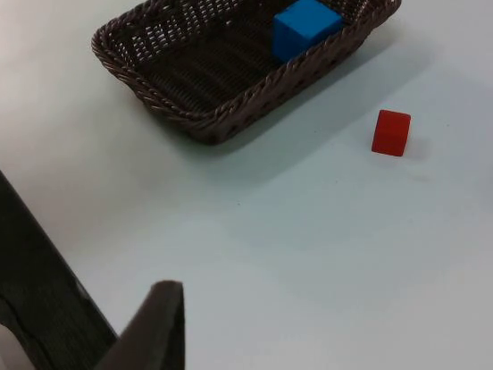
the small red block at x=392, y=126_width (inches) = 1.1
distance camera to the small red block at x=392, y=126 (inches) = 19.7
